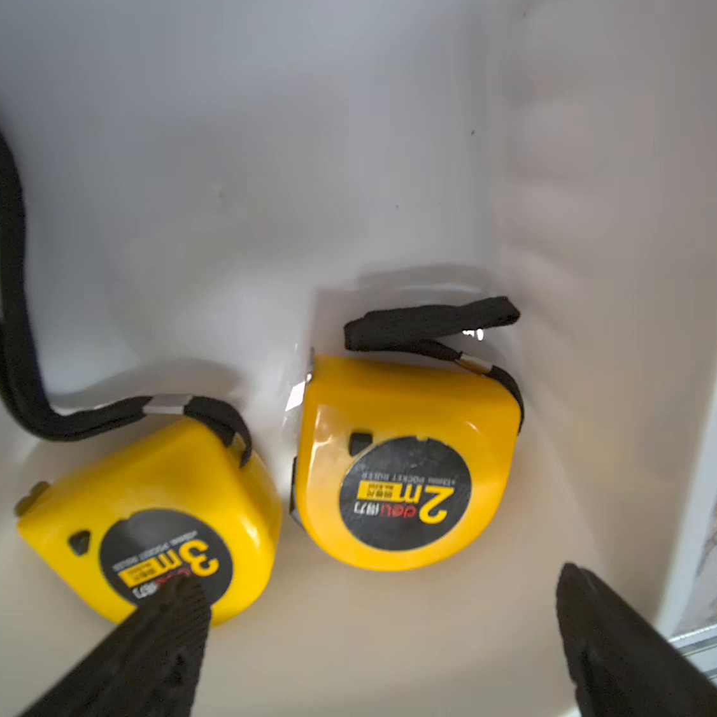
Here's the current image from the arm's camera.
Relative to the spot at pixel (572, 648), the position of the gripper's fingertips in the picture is higher.
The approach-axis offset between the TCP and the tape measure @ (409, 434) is 24 millimeters.
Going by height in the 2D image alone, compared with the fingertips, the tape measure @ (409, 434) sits higher.
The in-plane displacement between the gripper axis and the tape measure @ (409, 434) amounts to 6 millimeters right and 23 millimeters up.
